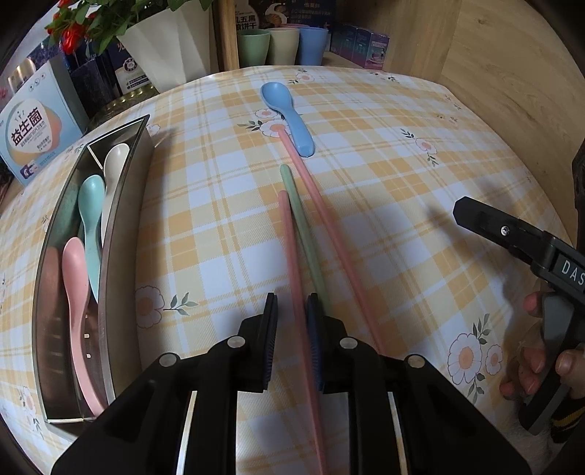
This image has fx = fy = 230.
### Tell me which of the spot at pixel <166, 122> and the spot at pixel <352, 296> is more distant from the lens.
The spot at pixel <166, 122>.

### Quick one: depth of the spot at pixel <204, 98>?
I'd estimate 0.259 m.

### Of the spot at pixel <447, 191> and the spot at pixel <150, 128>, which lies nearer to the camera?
The spot at pixel <447, 191> is closer.

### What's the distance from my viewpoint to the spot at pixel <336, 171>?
It's roughly 0.186 m from the lens.

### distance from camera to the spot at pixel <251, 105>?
Roughly 0.245 m.

